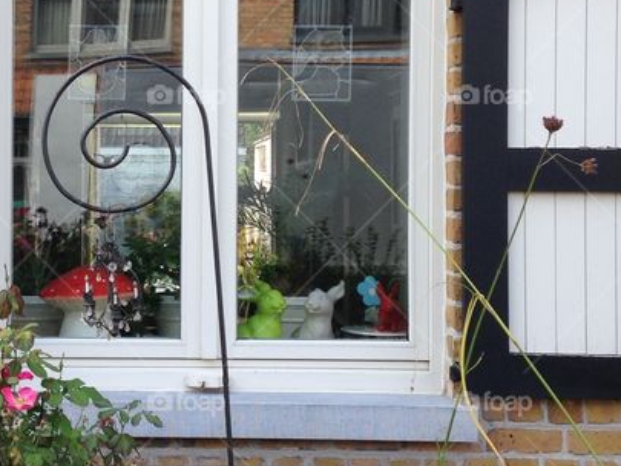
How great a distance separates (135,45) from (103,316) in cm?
86

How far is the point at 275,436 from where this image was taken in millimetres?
3696

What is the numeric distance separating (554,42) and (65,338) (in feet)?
5.70

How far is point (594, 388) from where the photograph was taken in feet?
12.4

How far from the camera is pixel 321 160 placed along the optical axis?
398 centimetres

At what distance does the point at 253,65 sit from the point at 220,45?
0.13 metres

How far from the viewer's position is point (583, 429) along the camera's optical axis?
150 inches

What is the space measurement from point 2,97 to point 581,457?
2.06 metres

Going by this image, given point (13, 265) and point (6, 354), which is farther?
point (13, 265)

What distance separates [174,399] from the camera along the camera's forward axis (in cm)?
377

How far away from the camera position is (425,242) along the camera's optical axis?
4011mm

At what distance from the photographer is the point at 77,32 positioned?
3875 mm

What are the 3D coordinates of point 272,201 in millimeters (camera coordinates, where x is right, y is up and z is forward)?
(-122, 100, 3977)

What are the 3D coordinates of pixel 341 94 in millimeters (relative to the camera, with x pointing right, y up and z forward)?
(94, 438, 3972)

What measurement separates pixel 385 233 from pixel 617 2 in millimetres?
975

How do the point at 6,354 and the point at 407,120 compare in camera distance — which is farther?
the point at 407,120

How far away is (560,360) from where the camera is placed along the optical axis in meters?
3.77

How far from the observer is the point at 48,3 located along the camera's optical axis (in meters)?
3.86

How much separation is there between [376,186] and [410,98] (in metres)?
0.29

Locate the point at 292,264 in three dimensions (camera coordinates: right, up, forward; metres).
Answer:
(-0.06, -0.10, 4.01)

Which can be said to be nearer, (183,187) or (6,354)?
(6,354)
